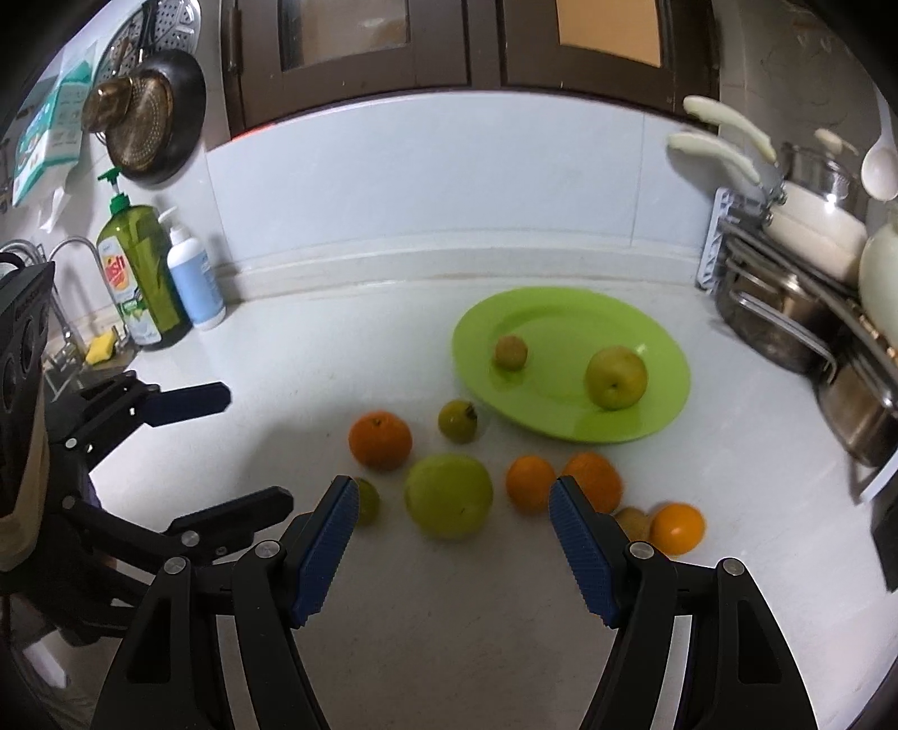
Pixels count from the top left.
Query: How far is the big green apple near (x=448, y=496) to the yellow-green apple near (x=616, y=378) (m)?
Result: approximately 0.145 m
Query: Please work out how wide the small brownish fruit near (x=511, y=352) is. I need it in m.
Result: approximately 0.029 m
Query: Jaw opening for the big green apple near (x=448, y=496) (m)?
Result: approximately 0.048 m
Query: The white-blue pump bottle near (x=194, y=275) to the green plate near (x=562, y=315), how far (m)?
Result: approximately 0.465 m
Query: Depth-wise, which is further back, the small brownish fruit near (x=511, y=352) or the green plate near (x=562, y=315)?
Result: the green plate
